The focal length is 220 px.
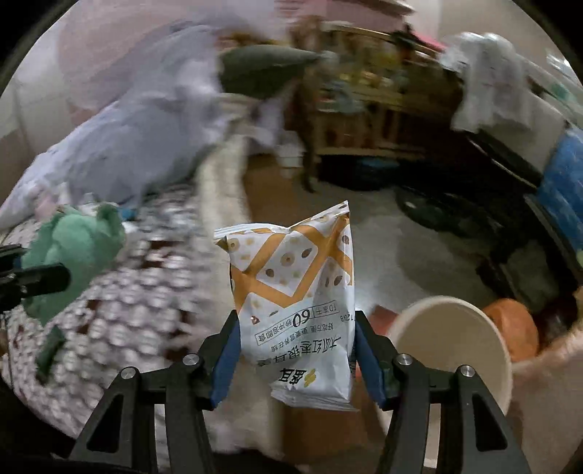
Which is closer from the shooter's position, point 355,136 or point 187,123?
point 187,123

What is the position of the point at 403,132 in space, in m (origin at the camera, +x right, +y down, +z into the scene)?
(0.540, -0.606, 0.871)

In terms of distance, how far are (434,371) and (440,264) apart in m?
0.92

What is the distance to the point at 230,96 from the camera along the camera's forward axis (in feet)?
1.04

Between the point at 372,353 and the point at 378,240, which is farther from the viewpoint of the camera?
the point at 378,240

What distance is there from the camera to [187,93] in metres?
0.24

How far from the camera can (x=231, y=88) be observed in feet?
1.02

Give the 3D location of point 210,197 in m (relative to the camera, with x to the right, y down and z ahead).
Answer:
(-0.101, -0.074, 0.257)

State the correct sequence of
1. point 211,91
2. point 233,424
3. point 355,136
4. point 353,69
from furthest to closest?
point 355,136 > point 353,69 > point 211,91 > point 233,424

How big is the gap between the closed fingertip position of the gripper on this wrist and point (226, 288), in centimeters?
8.3

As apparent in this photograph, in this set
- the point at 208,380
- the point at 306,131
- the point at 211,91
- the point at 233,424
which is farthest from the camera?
the point at 306,131

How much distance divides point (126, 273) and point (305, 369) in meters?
0.28

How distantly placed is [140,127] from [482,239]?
1443 mm

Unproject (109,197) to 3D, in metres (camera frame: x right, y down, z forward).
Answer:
(-0.370, -0.123, 0.330)

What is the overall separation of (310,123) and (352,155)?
9.89 inches

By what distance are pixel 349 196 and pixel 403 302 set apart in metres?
0.60

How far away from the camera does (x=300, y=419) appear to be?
0.14 meters

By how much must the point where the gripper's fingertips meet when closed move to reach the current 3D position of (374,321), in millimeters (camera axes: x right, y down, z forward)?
(208, 126, 404)

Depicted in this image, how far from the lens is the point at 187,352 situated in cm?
16.5

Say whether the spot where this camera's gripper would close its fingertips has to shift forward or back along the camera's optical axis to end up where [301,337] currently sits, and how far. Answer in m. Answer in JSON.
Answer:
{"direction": "back", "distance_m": 0.021}

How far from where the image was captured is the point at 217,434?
0.12 m

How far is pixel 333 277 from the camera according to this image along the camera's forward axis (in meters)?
0.11

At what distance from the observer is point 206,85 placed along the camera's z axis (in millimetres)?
244

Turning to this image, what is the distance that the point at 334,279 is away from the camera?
11.0 centimetres

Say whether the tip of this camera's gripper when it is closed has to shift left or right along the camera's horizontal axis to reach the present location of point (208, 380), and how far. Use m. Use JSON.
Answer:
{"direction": "left", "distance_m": 0.031}

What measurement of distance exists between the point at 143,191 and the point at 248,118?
0.24 m

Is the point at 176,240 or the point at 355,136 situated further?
the point at 355,136
